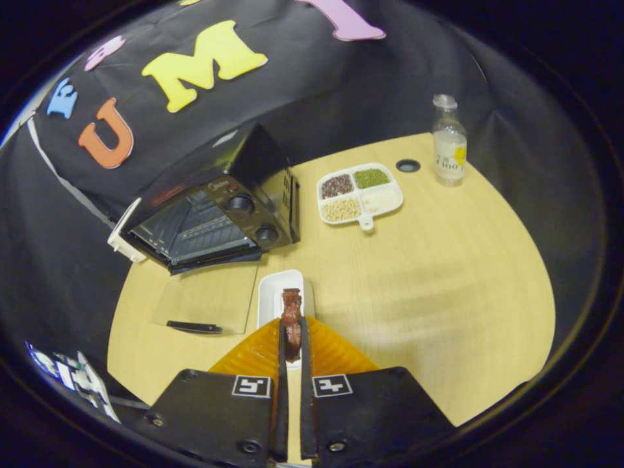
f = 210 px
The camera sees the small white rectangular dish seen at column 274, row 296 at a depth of 30 cm.
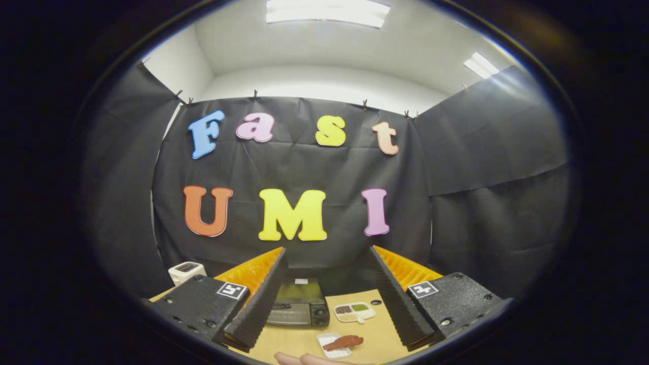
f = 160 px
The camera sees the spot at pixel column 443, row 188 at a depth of 85 cm.
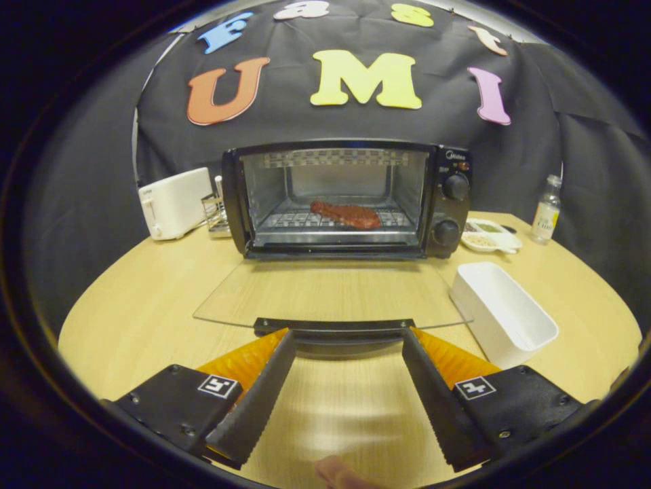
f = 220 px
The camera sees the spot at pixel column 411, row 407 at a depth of 12 cm.
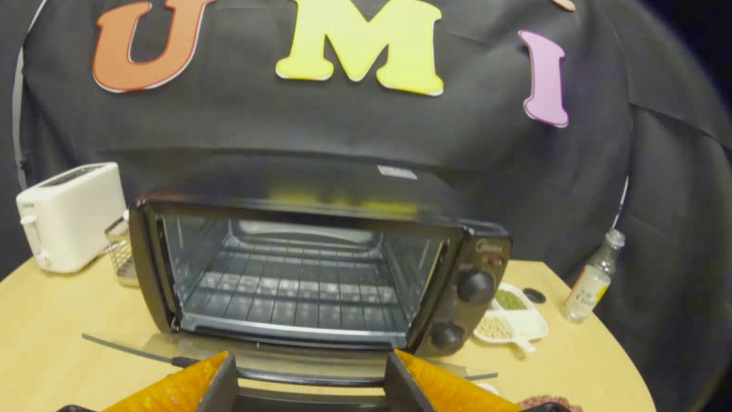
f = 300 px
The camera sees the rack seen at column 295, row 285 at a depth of 37 cm.
